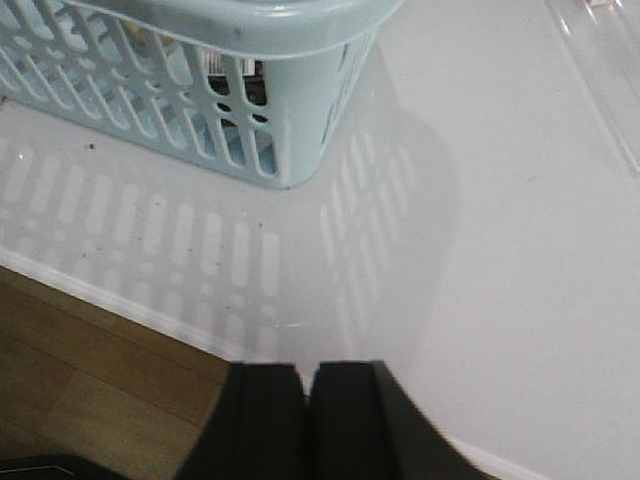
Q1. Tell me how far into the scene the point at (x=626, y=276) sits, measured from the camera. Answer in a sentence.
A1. The z-distance from the camera to the point at (x=626, y=276) is 381 mm.

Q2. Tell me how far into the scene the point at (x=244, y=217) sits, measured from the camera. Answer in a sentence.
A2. The z-distance from the camera to the point at (x=244, y=217) is 388 mm.

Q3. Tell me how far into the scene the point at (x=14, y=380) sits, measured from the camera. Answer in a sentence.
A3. The z-distance from the camera to the point at (x=14, y=380) is 1123 mm.

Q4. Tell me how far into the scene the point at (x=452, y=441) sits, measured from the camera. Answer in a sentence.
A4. The z-distance from the camera to the point at (x=452, y=441) is 335 mm.

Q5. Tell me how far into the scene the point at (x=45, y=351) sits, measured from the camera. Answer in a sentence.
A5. The z-distance from the camera to the point at (x=45, y=351) is 1146 mm.

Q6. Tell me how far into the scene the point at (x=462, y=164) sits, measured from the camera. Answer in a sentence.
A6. The z-distance from the camera to the point at (x=462, y=164) is 410 mm.

